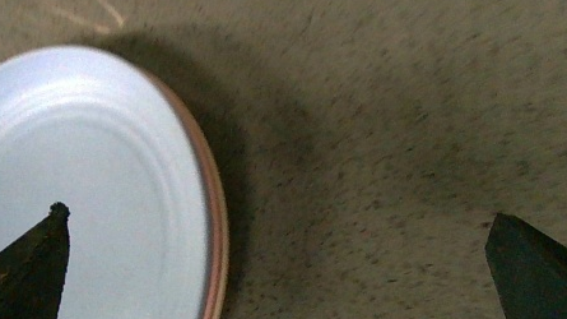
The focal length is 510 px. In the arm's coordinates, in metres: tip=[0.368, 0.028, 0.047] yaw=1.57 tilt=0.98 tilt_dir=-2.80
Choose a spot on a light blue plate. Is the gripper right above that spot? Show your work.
Light blue plate: at (97, 172)
Spot straight below the gripper: (394, 278)
Error right in the picture ≈ -0.151 m
Error up in the picture ≈ 0.057 m
Picture right, in the arm's axes = (cos(yaw), sin(yaw)) = (cos(1.57), sin(1.57)) = (0.001, 1.000)
Picture up, in the arm's axes = (-sin(yaw), cos(yaw)) = (-1.000, 0.001)
Move = error right * picture right + error up * picture up = -0.151 * (0.001, 1.000) + 0.057 * (-1.000, 0.001) = (-0.057, -0.151) m
New position = tip + move = (0.368, 0.028) + (-0.057, -0.151) = (0.311, -0.123) m
Length of the move = sqrt((-0.057)^2 + (-0.151)^2) = 0.161 m
Lined up (within 0.02 m)? 0.161 >= 0.02, so no
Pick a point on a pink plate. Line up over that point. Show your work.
Pink plate: at (215, 235)
Spot straight below the gripper: (394, 278)
Error right in the picture ≈ -0.070 m
Error up in the picture ≈ 0.018 m
Picture right, in the arm's axes = (cos(yaw), sin(yaw)) = (cos(1.57), sin(1.57)) = (0.001, 1.000)
Picture up, in the arm's axes = (-sin(yaw), cos(yaw)) = (-1.000, 0.001)
Move = error right * picture right + error up * picture up = -0.070 * (0.001, 1.000) + 0.018 * (-1.000, 0.001) = (-0.018, -0.070) m
New position = tip + move = (0.368, 0.028) + (-0.018, -0.070) = (0.350, -0.042) m
Length of the move = sqrt((-0.018)^2 + (-0.070)^2) = 0.072 m
Lined up before moving (within 0.02 m)? 0.072 >= 0.02, so no
